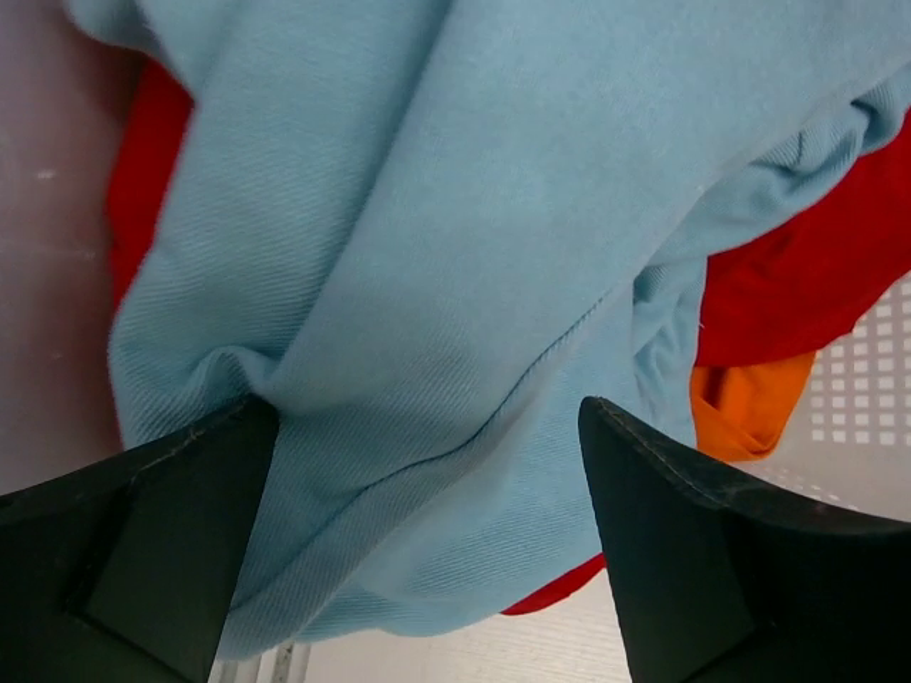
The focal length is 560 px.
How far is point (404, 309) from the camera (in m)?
0.125
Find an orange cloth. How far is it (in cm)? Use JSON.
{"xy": [748, 406], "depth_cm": 34.8}
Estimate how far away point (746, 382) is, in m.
0.346
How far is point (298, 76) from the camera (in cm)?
12.1
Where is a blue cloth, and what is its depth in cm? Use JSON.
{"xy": [429, 242], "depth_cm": 12.2}
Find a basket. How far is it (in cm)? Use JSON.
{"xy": [854, 370], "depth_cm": 32.9}
